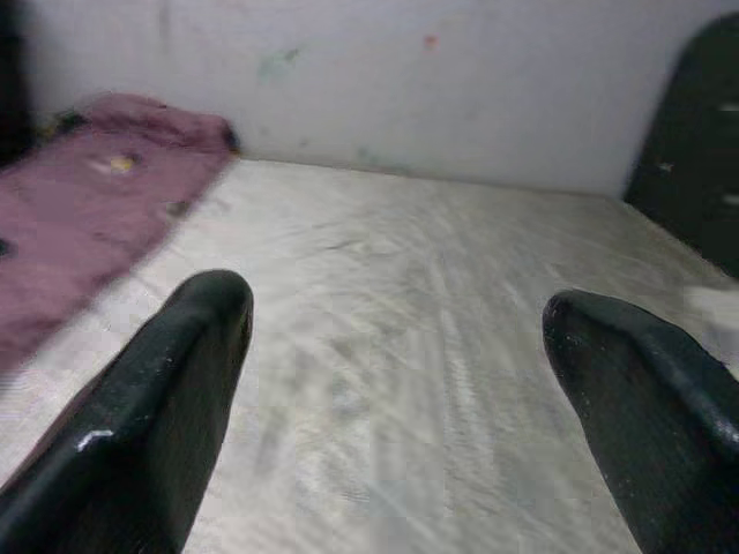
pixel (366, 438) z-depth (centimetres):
57
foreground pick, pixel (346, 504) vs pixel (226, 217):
pixel (346, 504)
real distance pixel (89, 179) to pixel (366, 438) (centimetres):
92
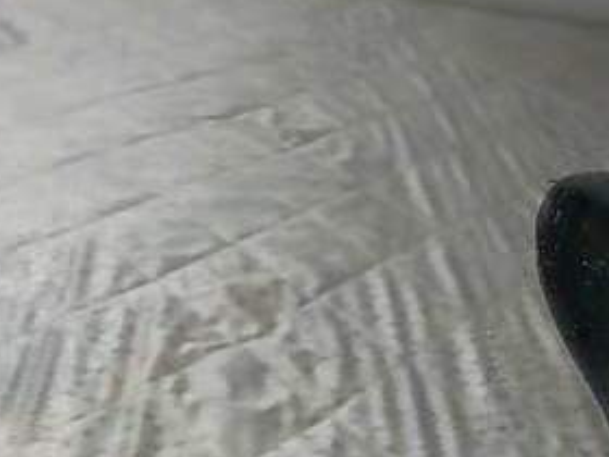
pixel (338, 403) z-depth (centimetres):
67
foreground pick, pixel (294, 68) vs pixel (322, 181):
pixel (322, 181)
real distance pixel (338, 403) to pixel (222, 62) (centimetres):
59
